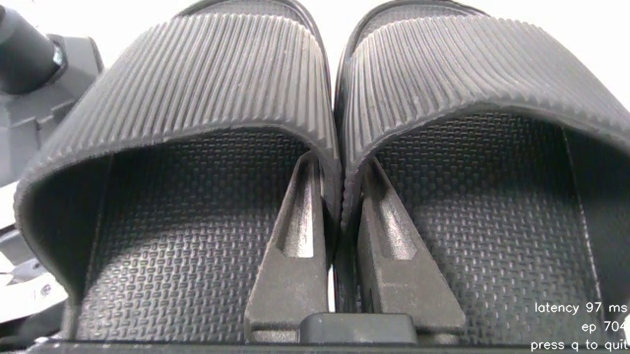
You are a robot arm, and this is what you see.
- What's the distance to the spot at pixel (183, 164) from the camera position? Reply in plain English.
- The estimated depth of the spot at pixel (183, 164) from the camera is 4.7 inches.
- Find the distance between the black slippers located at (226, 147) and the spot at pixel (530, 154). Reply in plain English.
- The actual distance between the black slippers located at (226, 147) and the spot at pixel (530, 154) is close to 4.5 inches.
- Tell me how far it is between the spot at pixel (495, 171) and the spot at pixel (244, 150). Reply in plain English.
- Between the spot at pixel (495, 171) and the spot at pixel (244, 150), the distance is 3.7 inches.
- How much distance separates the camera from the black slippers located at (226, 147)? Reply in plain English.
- Along the camera's viewing axis, the black slippers located at (226, 147) are 4.9 inches out.
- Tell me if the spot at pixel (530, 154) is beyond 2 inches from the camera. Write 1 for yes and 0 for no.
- 1
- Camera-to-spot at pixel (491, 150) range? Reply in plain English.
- The range from the camera to the spot at pixel (491, 150) is 4.8 inches.
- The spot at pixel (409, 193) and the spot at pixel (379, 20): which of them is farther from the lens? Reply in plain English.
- Of the pair the spot at pixel (409, 193) and the spot at pixel (379, 20), the one farther out is the spot at pixel (379, 20).
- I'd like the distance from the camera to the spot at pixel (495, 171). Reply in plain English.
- The depth of the spot at pixel (495, 171) is 4.6 inches.
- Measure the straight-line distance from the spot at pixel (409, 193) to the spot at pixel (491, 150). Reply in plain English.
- Measured point to point, the spot at pixel (409, 193) and the spot at pixel (491, 150) are 1.5 inches apart.
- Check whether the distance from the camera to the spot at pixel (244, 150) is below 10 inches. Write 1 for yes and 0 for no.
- 1
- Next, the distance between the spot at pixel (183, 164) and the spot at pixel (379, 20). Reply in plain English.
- The vector from the spot at pixel (183, 164) to the spot at pixel (379, 20) has a length of 4.2 inches.
